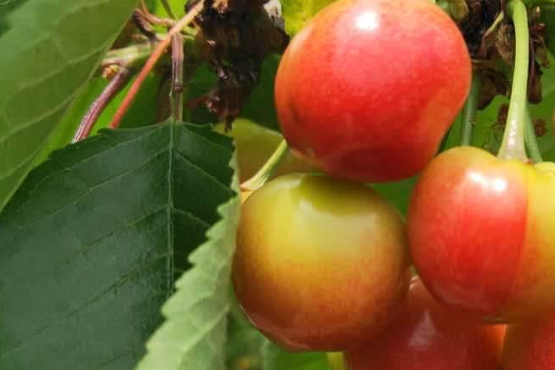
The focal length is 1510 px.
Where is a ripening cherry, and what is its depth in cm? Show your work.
Pixel: (371, 84)
Edges: (304, 154), (444, 13)
Size in pixels = √((444 - 304)² + (154 - 13)²) = 199 px
True size ≈ 2.3 cm
Distance = focal length · true size / size in pixels = 1510 · 2.3 / 199 = 17.5 cm
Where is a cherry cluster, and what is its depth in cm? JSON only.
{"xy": [476, 241], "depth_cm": 17.6}
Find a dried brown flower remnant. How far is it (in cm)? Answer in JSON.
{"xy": [235, 27], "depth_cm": 23.4}
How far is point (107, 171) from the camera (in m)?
0.20
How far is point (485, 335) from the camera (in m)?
0.20
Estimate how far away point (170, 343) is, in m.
0.17
